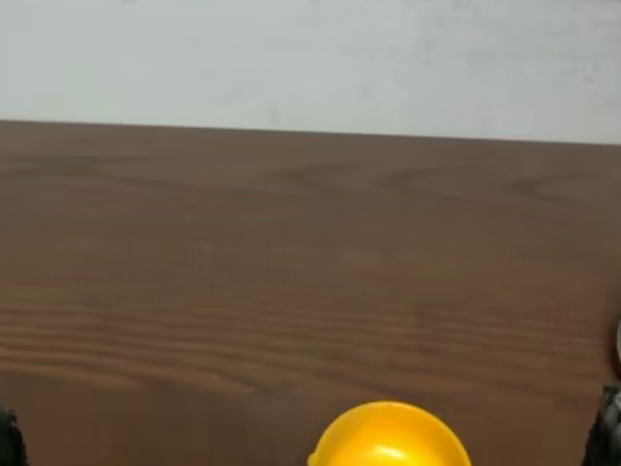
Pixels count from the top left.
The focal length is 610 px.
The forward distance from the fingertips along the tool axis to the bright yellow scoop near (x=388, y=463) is 12.4 cm.
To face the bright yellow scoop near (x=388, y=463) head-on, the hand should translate 3.6 cm right and 14.3 cm down.
